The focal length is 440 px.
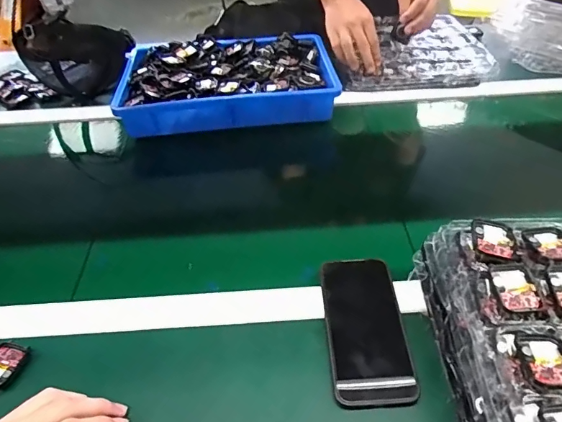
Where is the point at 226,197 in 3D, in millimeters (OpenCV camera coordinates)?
(-202, -49, 1608)

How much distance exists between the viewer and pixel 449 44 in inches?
34.71

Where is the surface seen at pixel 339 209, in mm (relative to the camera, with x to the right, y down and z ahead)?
(186, -3, 1385)

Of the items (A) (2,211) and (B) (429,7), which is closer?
(B) (429,7)

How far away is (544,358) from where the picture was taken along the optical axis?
317 millimetres

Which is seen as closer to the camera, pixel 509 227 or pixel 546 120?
pixel 509 227

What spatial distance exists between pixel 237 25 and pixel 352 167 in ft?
1.886

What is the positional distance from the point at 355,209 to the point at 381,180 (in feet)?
0.411

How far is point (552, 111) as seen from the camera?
925 millimetres

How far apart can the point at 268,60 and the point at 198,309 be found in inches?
17.99

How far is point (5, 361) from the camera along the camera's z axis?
44.1 cm

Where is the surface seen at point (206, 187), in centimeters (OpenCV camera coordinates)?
(-26.4, -8.3, 155.0)

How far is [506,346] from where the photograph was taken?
1.115 ft

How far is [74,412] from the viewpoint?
365 mm

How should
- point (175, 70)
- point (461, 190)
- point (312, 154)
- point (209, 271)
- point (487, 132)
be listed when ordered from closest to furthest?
point (209, 271)
point (175, 70)
point (312, 154)
point (487, 132)
point (461, 190)

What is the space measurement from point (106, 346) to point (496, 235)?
1.314ft

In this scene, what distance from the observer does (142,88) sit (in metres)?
0.714

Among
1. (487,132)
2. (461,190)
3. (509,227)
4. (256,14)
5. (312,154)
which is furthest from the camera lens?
(461,190)

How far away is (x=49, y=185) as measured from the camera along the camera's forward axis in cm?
108.8

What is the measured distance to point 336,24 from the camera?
0.800m

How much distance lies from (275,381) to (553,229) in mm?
303

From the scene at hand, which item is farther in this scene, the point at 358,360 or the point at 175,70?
the point at 175,70

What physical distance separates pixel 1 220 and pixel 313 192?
2.815 ft
